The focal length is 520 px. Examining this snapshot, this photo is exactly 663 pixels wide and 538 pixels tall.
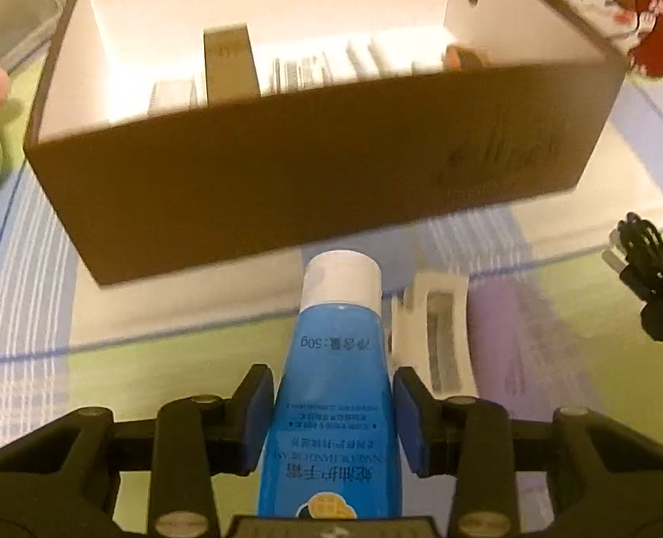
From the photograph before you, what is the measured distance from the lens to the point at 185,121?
0.704 feet

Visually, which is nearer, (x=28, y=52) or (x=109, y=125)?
(x=109, y=125)

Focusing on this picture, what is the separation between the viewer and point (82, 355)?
270 mm

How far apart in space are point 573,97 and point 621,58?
0.132 feet

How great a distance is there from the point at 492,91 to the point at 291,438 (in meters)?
0.21

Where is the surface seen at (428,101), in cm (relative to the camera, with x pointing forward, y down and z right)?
(24.4, -8.3, 4.8)

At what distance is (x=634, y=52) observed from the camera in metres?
0.43

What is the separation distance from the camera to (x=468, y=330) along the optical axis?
0.856ft

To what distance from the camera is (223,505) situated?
0.23 meters

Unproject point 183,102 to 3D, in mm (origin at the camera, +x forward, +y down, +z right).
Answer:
(322, -111, -99)

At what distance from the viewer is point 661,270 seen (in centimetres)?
18.7

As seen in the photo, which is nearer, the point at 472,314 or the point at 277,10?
the point at 472,314

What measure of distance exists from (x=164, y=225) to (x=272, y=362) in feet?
0.31

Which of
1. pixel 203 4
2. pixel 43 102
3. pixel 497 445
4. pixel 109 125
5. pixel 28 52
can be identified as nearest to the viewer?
pixel 497 445

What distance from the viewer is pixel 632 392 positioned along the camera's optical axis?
0.845 feet

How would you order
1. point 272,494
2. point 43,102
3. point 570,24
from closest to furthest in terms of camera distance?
1. point 272,494
2. point 43,102
3. point 570,24

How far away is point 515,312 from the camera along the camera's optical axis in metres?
0.26

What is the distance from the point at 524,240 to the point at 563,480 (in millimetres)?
265

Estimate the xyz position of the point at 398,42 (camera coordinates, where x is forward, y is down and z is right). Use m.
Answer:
(0.455, -0.215, 0.064)

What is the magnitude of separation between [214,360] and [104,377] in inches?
2.54

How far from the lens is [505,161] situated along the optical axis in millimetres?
301

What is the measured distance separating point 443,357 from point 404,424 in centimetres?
13.2

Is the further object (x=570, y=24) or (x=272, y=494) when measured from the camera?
(x=570, y=24)
